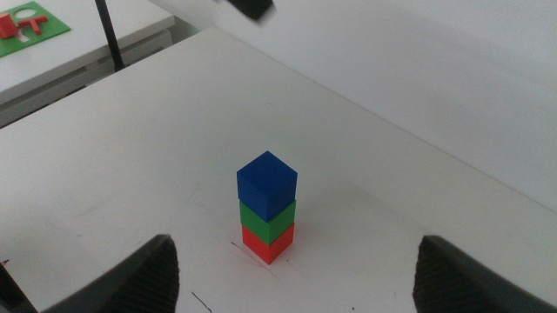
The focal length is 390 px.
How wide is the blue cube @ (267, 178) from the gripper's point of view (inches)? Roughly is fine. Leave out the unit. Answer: 3
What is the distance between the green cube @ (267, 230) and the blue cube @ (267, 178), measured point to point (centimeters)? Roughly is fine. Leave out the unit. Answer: 7
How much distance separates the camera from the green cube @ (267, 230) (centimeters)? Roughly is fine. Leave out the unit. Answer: 47
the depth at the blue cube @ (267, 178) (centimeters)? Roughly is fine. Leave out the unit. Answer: 44
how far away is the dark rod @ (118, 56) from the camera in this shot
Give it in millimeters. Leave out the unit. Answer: 871
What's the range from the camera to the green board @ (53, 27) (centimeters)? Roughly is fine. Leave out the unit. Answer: 88
